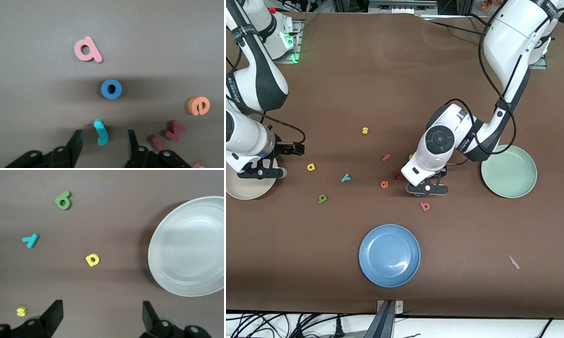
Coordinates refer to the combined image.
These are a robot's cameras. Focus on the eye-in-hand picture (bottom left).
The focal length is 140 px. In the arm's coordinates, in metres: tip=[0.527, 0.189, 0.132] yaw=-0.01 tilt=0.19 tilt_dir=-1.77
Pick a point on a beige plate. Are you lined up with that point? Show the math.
Beige plate: at (189, 247)
Going straight down, the gripper lands at: (109, 262)
Error right in the picture ~ 0.163 m
Error up in the picture ~ 0.037 m
Picture right, in the arm's axes = (cos(yaw), sin(yaw)) = (cos(-0.01), sin(-0.01)) = (1.000, -0.010)
Picture up, in the arm's axes = (-sin(yaw), cos(yaw)) = (0.010, 1.000)
Move = error right * picture right + error up * picture up = 0.163 * (1.000, -0.010) + 0.037 * (0.010, 1.000) = (0.163, 0.035) m
New position = tip + move = (0.527, 0.189) + (0.163, 0.035) = (0.690, 0.224) m
Length of the move = sqrt(0.163**2 + 0.035**2) = 0.167 m
Lined up (within 0.02 m)? 0.167 >= 0.02, so no
